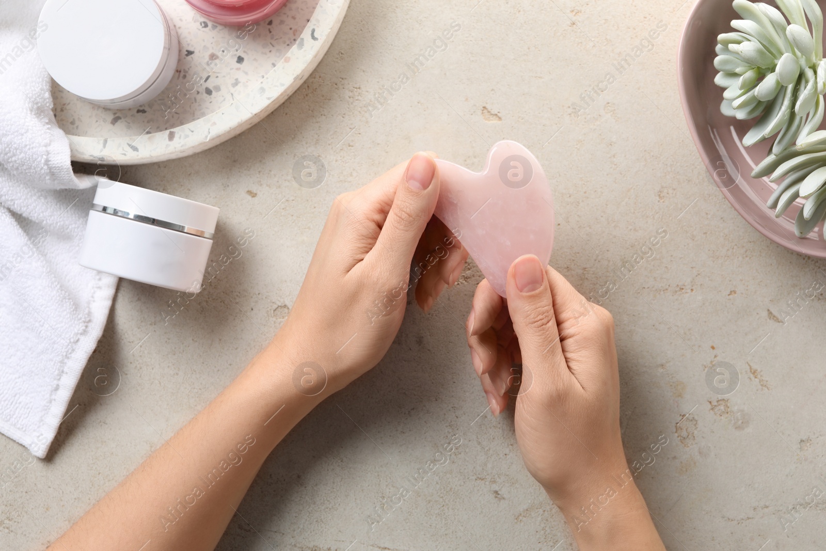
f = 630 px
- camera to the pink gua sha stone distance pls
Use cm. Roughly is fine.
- 29 cm
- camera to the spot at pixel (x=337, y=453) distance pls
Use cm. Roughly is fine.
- 35 cm
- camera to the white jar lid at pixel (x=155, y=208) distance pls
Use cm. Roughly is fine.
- 31 cm
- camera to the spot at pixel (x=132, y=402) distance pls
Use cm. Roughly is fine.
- 35 cm
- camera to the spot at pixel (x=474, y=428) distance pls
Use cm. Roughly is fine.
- 34 cm
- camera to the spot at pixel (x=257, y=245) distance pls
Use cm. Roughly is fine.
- 35 cm
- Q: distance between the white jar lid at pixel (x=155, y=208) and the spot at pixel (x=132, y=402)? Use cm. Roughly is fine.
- 12 cm
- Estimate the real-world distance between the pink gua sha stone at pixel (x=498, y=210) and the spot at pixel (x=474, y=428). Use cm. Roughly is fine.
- 13 cm
